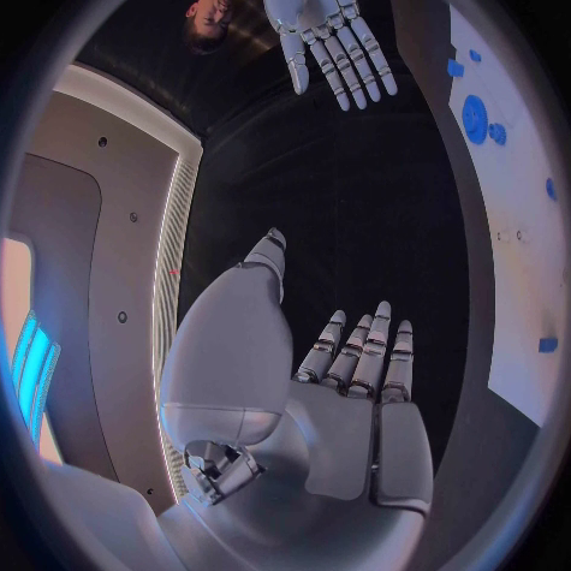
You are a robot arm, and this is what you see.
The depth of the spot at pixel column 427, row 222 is 38 cm.
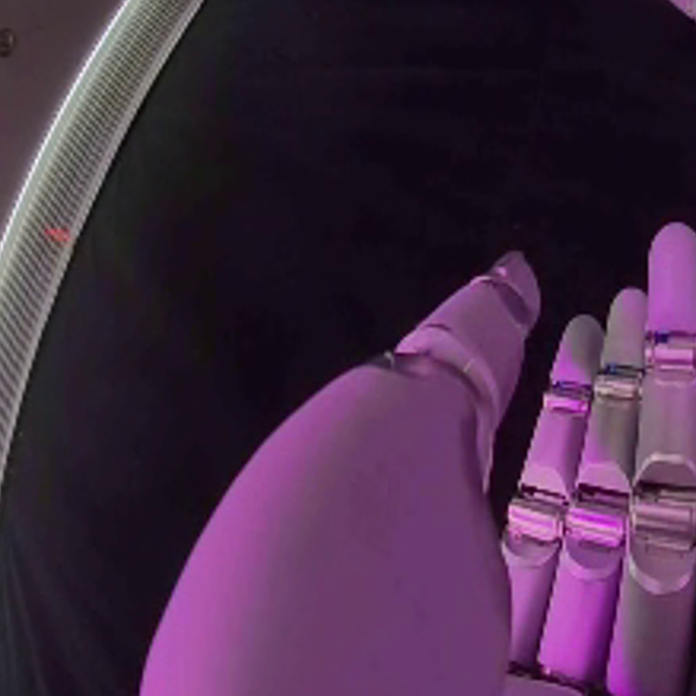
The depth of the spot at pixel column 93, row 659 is 81 cm.
